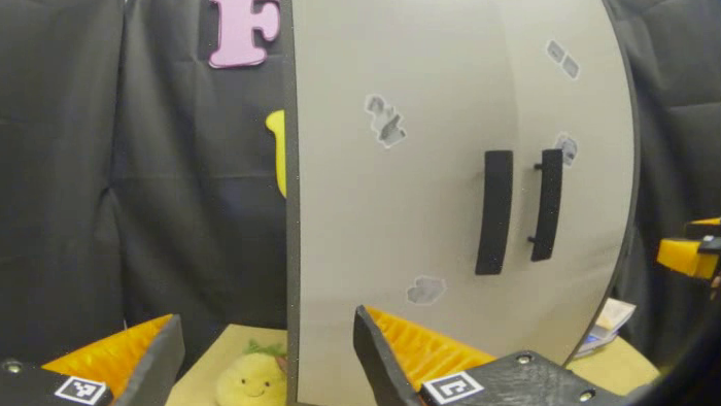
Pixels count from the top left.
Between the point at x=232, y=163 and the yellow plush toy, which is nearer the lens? The yellow plush toy.
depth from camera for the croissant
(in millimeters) No croissant in this image.
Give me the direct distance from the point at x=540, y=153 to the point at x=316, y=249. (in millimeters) 325 mm.
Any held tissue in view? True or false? False.
